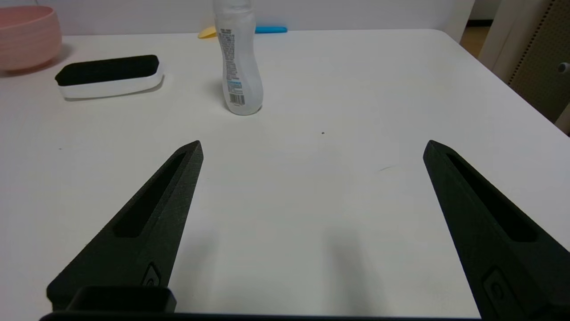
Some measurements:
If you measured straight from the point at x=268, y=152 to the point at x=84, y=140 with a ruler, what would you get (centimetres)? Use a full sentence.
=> The point at x=268, y=152 and the point at x=84, y=140 sit about 21.2 centimetres from each other.
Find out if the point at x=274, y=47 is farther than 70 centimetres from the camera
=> No.
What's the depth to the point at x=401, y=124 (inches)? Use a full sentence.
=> The z-distance from the camera to the point at x=401, y=124 is 13.2 inches.
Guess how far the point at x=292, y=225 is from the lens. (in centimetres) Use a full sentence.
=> Measured from the camera, the point at x=292, y=225 is 23.4 centimetres away.
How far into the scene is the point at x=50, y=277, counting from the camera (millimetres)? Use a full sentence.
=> The camera sees the point at x=50, y=277 at a depth of 204 millimetres.
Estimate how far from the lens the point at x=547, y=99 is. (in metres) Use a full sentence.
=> Relative to the camera, the point at x=547, y=99 sits at a depth of 0.766 metres.
